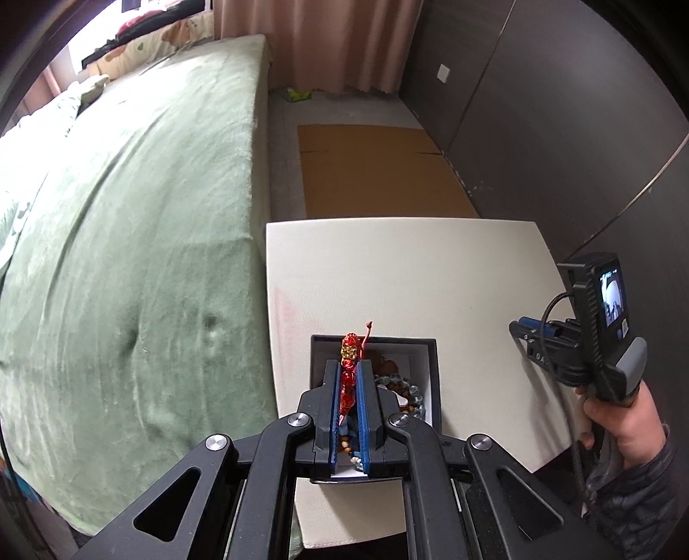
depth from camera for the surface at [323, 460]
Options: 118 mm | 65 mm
65 mm
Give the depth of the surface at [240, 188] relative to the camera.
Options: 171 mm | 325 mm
325 mm
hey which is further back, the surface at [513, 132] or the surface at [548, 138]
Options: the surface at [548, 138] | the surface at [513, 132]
the surface at [513, 132]
